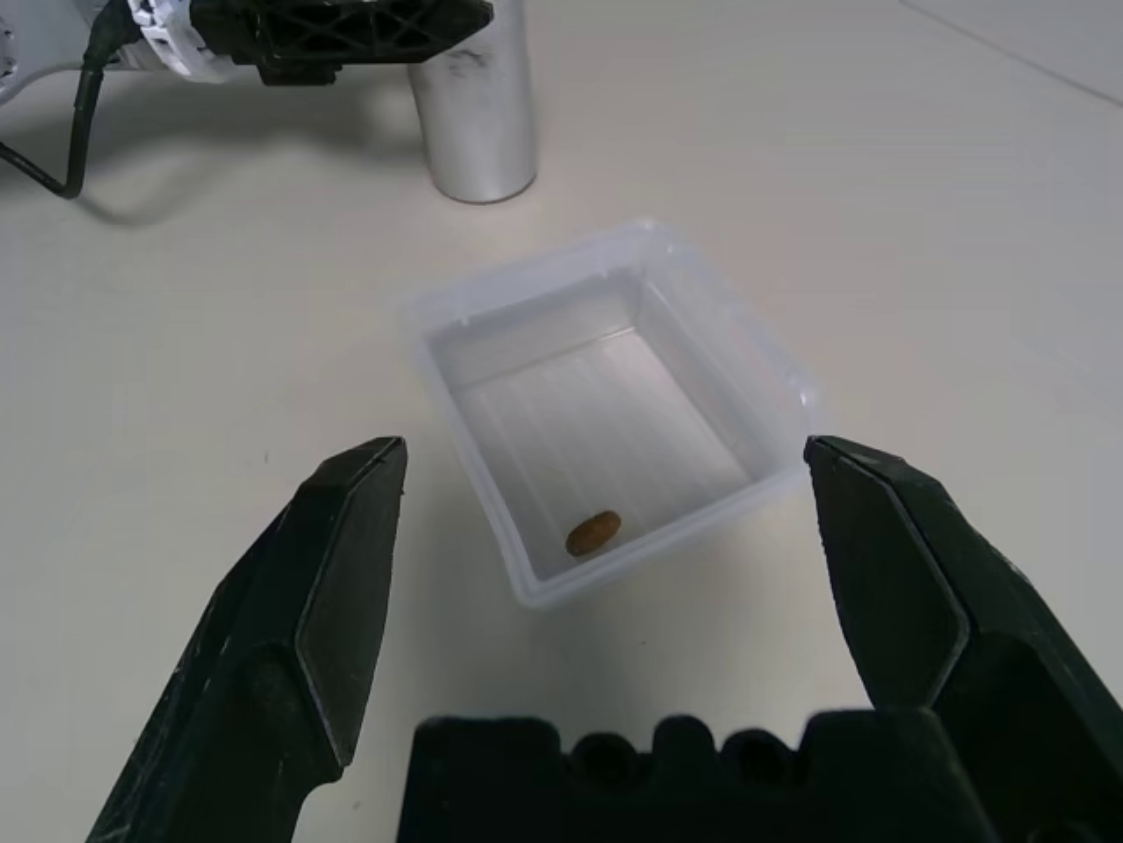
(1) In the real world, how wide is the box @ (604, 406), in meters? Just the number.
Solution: 0.121
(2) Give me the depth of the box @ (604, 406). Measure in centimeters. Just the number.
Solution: 26.4
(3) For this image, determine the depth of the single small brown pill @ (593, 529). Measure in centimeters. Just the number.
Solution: 22.2
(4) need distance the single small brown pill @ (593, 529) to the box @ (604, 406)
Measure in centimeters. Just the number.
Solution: 5.9
